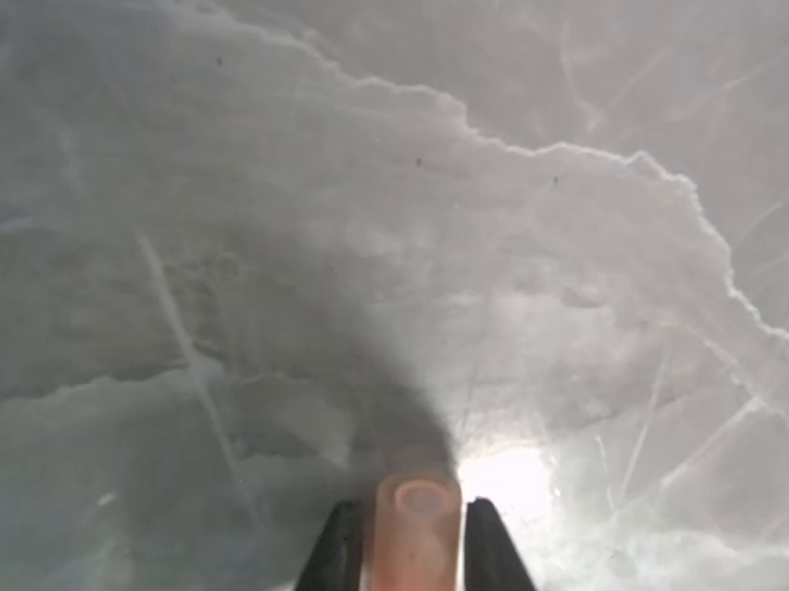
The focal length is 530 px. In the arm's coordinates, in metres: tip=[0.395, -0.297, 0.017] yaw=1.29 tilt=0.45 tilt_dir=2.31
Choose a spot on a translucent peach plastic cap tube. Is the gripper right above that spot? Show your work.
Translucent peach plastic cap tube: pixel (414, 578)
Going straight down, the gripper lands at: (412, 536)
Gap right in the picture ≈ -0.001 m
Gap up in the picture ≈ -0.003 m
Picture right, in the arm's axes = (cos(yaw), sin(yaw)) = (cos(1.29), sin(1.29)) = (0.277, 0.961)
Picture up, in the arm's axes = (-sin(yaw), cos(yaw)) = (-0.961, 0.277)
Move = gap right * picture right + gap up * picture up = -0.001 * (0.277, 0.961) + (-0.003) * (-0.961, 0.277) = (0.003, -0.002) m
New position = tip + move = (0.395, -0.297) + (0.003, -0.002) = (0.398, -0.299) m
Length of the move = sqrt(0.003^2 + (-0.002)^2) = 0.004 m
Lined up (within 0.02 m)? 0.004 < 0.02, so yes
